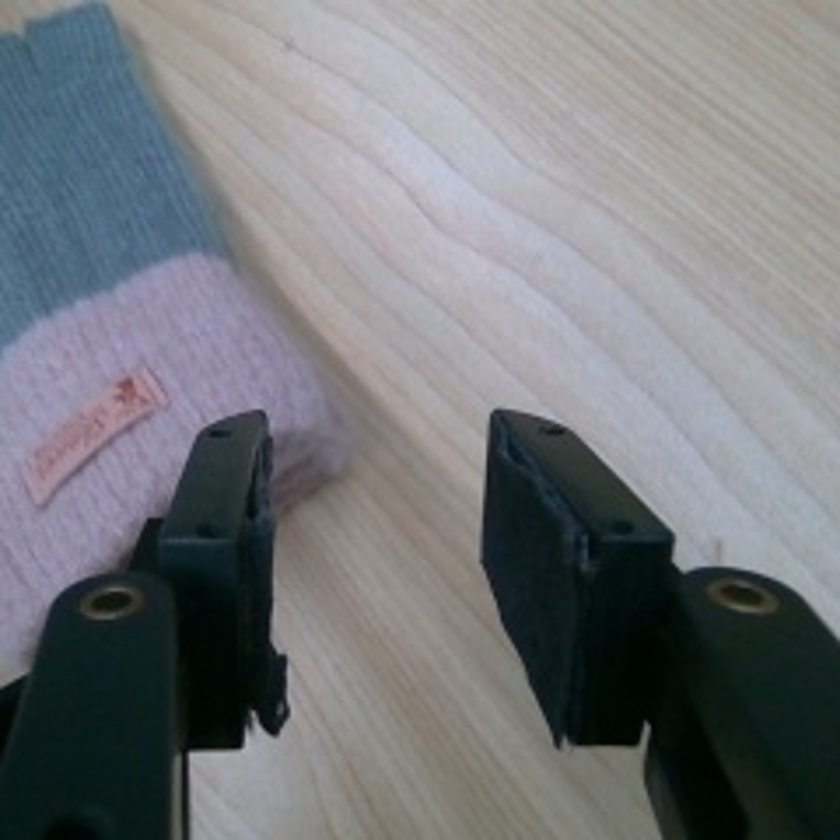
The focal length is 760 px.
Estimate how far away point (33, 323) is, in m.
0.157
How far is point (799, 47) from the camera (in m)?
0.186
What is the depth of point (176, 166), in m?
0.183
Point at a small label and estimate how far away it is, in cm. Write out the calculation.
Pixel: (131, 400)
Edge pixels: (30, 484), (151, 383)
Size in the image = sqrt((151 - 30)**2 + (484 - 383)**2) = 158 px
True size ~ 2.9 cm
Distance from the camera = focal length * true size / size in the image = 760 * 2.9 / 158 = 13.9 cm
